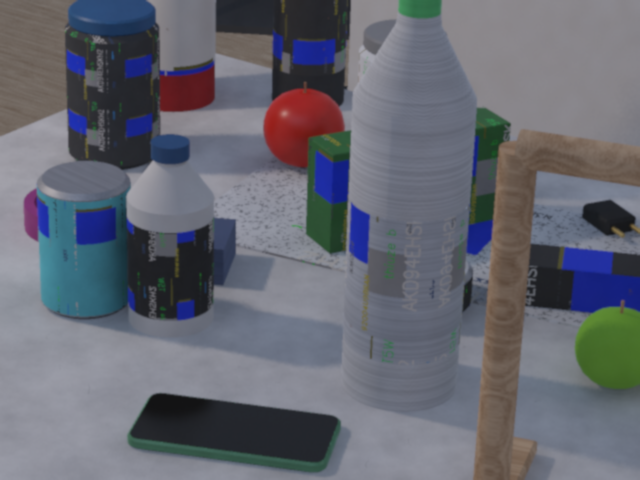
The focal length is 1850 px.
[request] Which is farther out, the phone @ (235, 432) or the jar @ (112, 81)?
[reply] the jar
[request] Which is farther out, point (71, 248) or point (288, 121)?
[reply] point (288, 121)
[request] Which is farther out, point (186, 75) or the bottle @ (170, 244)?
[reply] point (186, 75)
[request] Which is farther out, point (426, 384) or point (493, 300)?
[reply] point (426, 384)
